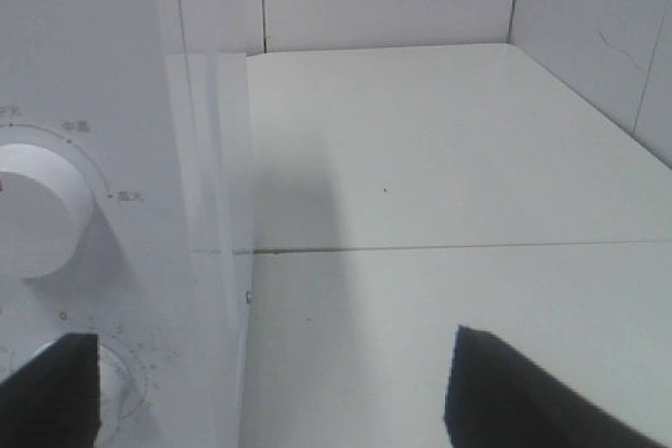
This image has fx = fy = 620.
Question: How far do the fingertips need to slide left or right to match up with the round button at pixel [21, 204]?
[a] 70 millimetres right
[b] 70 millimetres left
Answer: b

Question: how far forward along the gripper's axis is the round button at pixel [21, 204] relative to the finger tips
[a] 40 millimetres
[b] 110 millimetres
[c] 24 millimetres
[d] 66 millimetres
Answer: d

